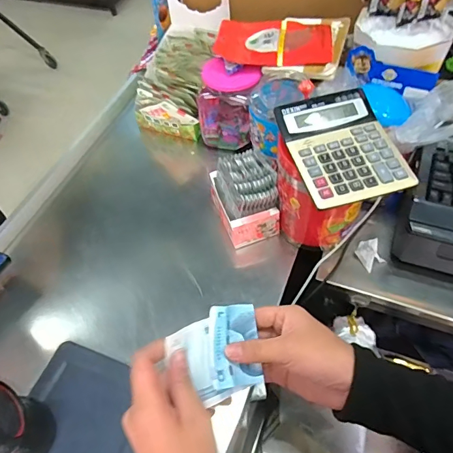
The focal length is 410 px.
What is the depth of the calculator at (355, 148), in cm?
58.8
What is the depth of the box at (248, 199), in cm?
75.2
